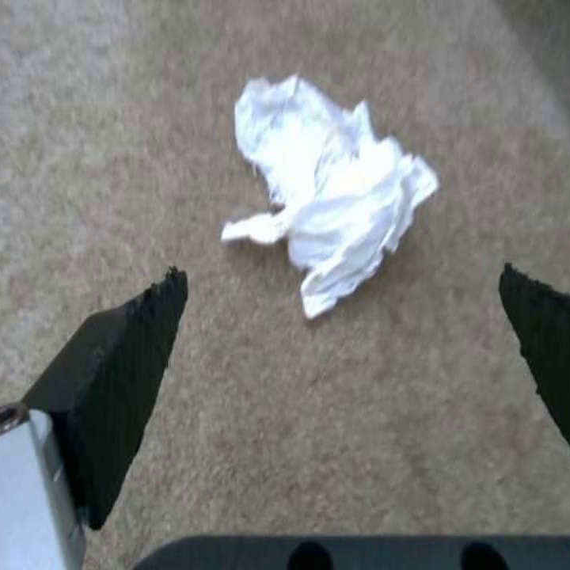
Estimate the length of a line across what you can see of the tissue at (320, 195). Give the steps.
Physical size ≈ 10.3 cm
Edge pixels: (235, 119), (383, 252)
Size in the image = √((383 − 235)² + (252 − 119)²) = 199 px
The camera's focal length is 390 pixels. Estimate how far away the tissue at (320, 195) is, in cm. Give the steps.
Depth = focal length × physical size / size in the image = 390 × 10.3 / 199 = 20.2 cm
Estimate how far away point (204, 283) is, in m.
0.182
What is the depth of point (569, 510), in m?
0.184
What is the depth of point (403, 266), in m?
0.216
